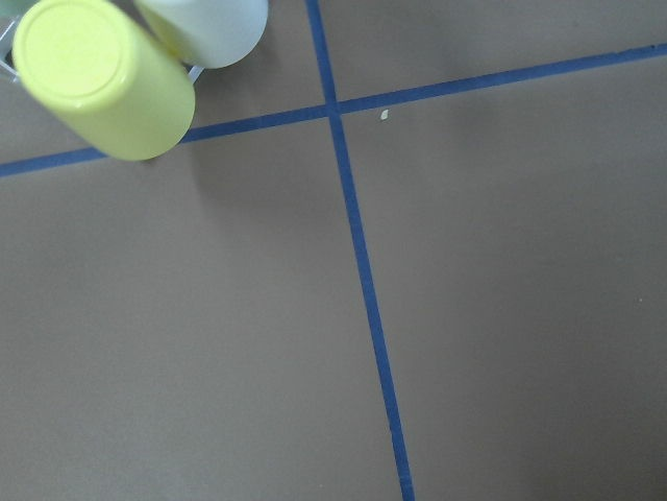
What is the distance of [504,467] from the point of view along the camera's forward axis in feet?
1.299

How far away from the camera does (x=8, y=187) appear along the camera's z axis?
374mm

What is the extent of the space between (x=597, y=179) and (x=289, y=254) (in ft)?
0.839

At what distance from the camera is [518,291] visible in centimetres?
39.1

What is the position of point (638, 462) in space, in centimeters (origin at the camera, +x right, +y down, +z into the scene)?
(25.3, 17.4, 40.0)

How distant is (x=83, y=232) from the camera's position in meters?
0.377

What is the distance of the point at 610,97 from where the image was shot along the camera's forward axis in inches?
15.32

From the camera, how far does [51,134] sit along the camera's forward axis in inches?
14.70

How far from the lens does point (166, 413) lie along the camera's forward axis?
1.260 feet

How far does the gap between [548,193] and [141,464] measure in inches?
15.39

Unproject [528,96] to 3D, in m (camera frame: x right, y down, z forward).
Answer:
(0.156, -0.125, 0.387)

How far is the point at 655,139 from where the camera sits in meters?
0.391

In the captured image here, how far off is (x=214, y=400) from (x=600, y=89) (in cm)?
39.7

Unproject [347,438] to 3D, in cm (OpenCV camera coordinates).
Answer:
(1.1, 14.9, 39.0)

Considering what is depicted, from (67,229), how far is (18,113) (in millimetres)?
96

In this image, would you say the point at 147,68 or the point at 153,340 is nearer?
the point at 147,68

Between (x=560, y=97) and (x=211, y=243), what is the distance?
0.301 meters

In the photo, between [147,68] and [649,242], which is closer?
[147,68]

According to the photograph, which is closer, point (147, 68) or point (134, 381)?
point (147, 68)

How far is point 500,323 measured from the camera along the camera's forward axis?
0.392 metres

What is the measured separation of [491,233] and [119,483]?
358mm
